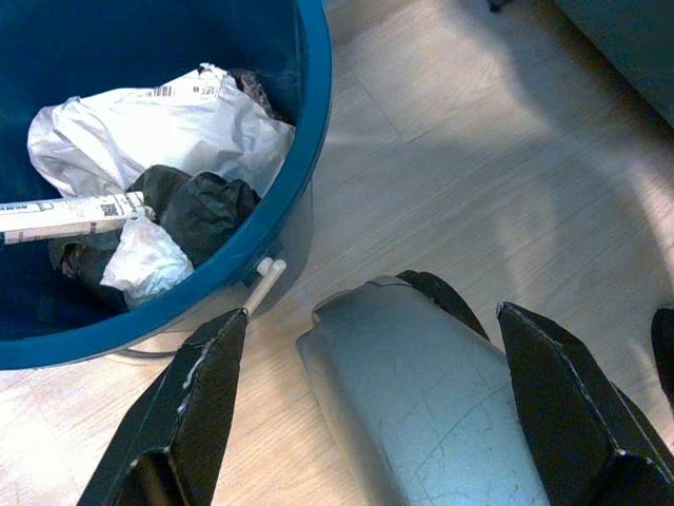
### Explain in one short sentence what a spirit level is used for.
A spirit level is used to check whether a surface is truly horizontal or vertical.

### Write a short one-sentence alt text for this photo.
A robot's black gripper fingers are beside a blue bin holding crumpled plastic and other trash on a wood-look floor.

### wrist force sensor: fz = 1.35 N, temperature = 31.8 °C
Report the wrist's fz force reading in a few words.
1.35 N

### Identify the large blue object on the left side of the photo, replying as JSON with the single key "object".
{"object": "bin"}

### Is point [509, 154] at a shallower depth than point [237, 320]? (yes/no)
no

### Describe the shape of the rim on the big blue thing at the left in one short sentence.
The rim is rounded, forming a smooth curve.

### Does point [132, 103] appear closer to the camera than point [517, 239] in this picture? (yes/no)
yes

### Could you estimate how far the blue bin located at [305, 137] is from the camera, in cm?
22.7

